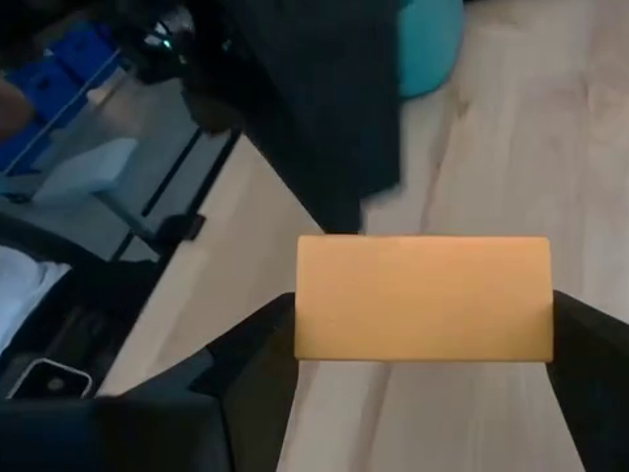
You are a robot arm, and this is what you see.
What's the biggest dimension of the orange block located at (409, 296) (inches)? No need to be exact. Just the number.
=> 2
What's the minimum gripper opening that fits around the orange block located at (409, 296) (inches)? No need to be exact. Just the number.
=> 1
